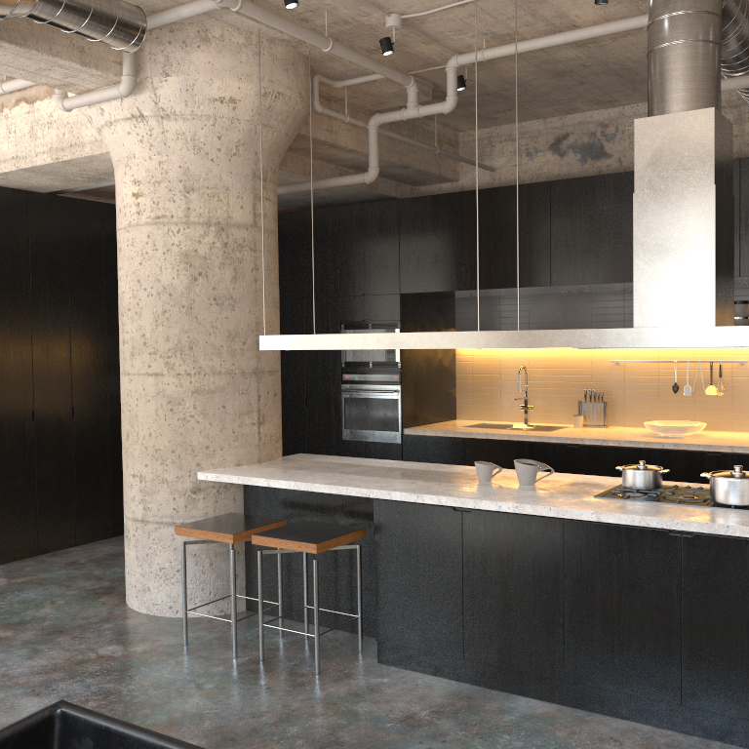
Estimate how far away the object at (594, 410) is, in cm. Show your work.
Edge pixels: (592, 389), (592, 426)
Actual size ≈ 33.1 cm
Size in the image = 426 - 389 = 37 px
Focal length ≈ 860 px
Distance = focal length * actual size / size in the image = 860 * 33.1 / 37 = 769.4 cm
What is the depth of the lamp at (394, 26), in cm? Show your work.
Edge pixels: (395, 13), (386, 56)
Actual size ≈ 27.7 cm
Size in the image = sqrt((395 - 386)^2 + (56 - 13)^2) = 44 px
Distance = focal length * actual size / size in the image = 860 * 27.7 / 44 = 541.4 cm
